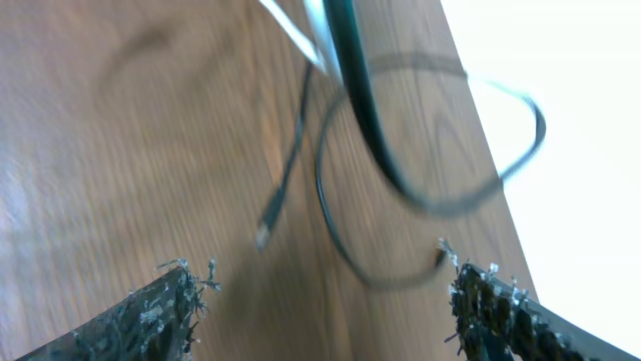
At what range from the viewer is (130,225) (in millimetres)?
181

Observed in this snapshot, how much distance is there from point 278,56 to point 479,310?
0.241 meters

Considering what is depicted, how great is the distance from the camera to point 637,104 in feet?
1.104

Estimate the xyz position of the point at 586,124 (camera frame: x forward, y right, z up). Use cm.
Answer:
(37.0, 31.0, 6.2)

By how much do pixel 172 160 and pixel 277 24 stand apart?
0.150 m

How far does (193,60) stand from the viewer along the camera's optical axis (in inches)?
8.79

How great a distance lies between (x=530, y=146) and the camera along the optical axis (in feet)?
1.369

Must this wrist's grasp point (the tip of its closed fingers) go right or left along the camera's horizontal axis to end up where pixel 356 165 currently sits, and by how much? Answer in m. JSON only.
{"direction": "right", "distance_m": 0.035}

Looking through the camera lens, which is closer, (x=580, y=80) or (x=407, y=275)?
(x=407, y=275)

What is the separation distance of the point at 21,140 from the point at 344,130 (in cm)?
21.8

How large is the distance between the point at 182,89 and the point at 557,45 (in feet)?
1.355

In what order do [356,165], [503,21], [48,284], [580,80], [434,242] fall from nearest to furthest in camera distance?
[48,284] → [356,165] → [434,242] → [580,80] → [503,21]

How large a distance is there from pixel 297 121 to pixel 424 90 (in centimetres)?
19.5

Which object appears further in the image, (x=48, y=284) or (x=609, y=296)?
(x=609, y=296)

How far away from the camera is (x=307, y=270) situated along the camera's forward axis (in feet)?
0.794

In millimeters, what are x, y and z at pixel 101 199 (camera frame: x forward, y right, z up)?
(176, -118, -11)

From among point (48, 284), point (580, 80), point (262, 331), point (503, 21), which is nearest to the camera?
point (48, 284)

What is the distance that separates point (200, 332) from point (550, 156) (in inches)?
17.09

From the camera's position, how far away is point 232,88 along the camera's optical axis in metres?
0.237

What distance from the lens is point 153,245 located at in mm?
186

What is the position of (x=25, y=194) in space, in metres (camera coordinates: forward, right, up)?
(0.158, -0.143, -0.008)

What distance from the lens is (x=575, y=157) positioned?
1.260 ft

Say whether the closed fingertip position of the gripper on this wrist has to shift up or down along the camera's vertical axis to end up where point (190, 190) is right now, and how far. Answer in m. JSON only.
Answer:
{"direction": "up", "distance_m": 0.028}

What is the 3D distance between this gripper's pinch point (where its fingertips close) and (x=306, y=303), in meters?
0.152

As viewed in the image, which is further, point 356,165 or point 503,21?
point 503,21

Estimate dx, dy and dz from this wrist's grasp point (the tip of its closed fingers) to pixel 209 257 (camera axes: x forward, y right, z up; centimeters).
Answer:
(10.8, -6.7, -1.4)

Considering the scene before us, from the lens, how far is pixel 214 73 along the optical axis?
9.08 inches
